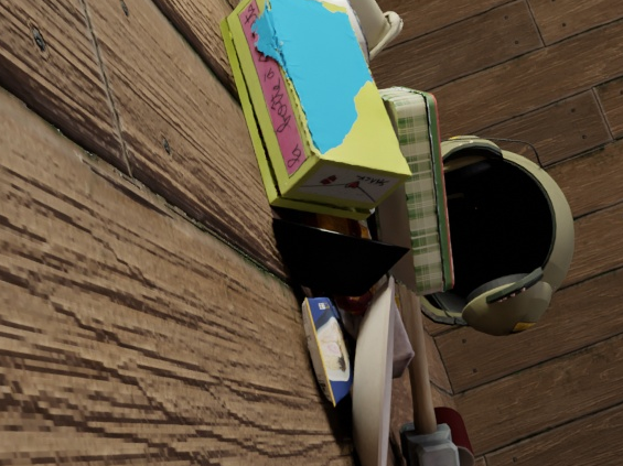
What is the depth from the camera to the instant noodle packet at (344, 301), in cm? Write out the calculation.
Edges: (330, 214), (357, 316)
Actual size across the view ≈ 10.7 cm
Apparent size = √((357 - 330)² + (316 - 214)²) = 106 px
Focal length ≈ 1010 px
Distance from the camera = focal length × actual size / apparent size = 1010 × 10.7 / 106 = 102.0 cm
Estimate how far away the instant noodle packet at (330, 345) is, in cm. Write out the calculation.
Edges: (310, 297), (337, 405)
Actual size across the view ≈ 9.4 cm
Apparent size = √((337 - 310)² + (405 - 297)²) = 111 px
Distance from the camera = focal length × actual size / apparent size = 1010 × 9.4 / 111 = 85.5 cm
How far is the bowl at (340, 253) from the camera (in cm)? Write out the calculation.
Edges: (271, 222), (407, 253)
Actual size across the view ≈ 12.2 cm
Apparent size = √((407 - 271)² + (253 - 222)²) = 139 px
Distance from the camera = focal length × actual size / apparent size = 1010 × 12.2 / 139 = 88.6 cm
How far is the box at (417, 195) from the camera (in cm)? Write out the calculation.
Edges: (400, 87), (419, 296)
Actual size across the view ≈ 21.6 cm
Apparent size = √((419 - 400)² + (296 - 87)²) = 210 px
Distance from the camera = focal length × actual size / apparent size = 1010 × 21.6 / 210 = 103.9 cm
